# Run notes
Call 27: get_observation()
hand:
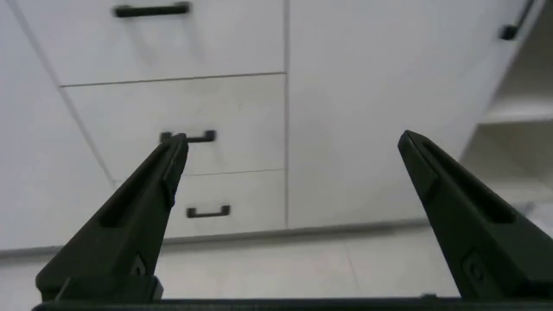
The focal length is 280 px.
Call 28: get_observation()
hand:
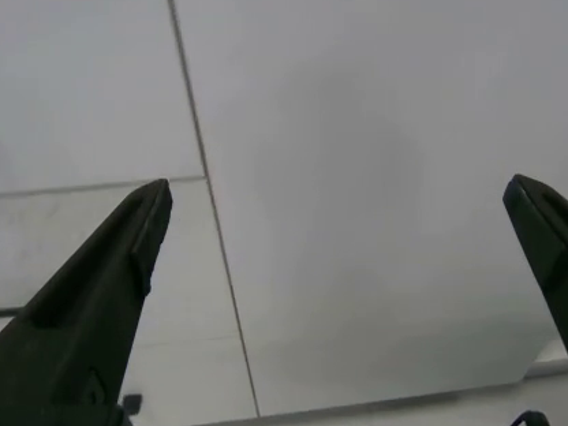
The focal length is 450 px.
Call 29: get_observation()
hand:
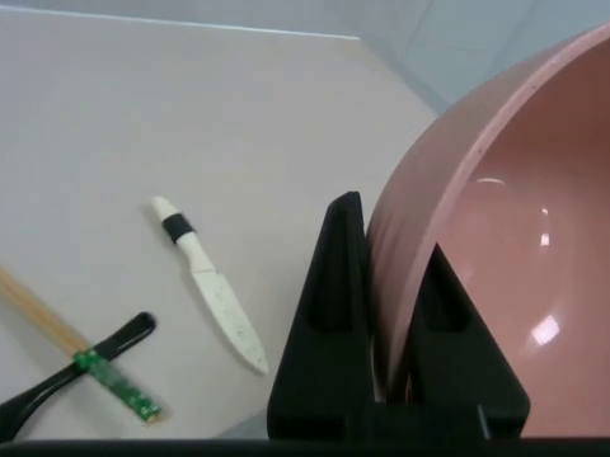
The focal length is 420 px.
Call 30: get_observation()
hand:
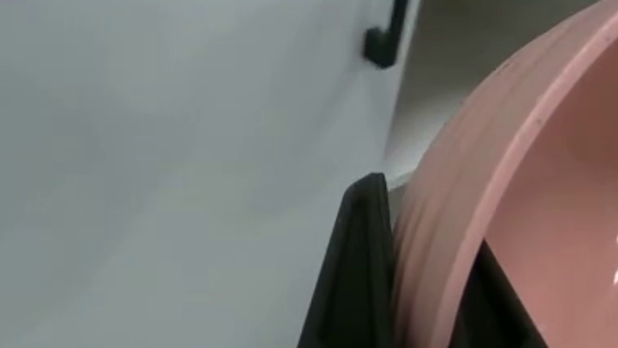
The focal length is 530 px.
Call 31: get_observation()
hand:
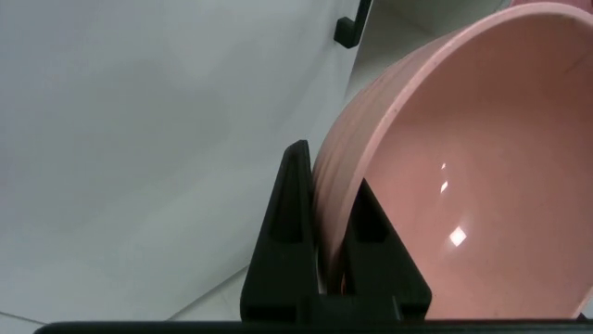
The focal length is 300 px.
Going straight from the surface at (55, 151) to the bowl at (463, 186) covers 24.9 cm.
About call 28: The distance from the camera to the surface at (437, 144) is 33.4 cm.
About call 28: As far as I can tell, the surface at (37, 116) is 29.8 cm from the camera.
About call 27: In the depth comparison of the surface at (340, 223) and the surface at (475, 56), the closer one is the surface at (475, 56).
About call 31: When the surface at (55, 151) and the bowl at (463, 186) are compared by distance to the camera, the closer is the bowl at (463, 186).
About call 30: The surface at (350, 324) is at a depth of 8.3 cm.
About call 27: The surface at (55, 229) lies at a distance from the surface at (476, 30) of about 95.7 cm.
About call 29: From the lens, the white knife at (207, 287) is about 39.2 cm away.
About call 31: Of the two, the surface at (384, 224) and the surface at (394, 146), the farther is the surface at (394, 146).
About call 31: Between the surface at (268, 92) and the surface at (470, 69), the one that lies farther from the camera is the surface at (268, 92).
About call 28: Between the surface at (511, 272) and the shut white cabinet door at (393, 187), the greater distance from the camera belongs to the surface at (511, 272).
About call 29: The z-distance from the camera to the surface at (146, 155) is 49.7 cm.
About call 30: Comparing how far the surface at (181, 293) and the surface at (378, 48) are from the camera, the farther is the surface at (181, 293).
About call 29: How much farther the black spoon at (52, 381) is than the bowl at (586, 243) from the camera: 14.5 cm.
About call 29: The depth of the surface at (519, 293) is 15.6 cm.
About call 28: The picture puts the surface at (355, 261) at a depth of 42.0 cm.
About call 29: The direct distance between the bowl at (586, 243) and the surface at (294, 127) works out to 52.0 cm.
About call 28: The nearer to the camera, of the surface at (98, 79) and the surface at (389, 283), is the surface at (98, 79).
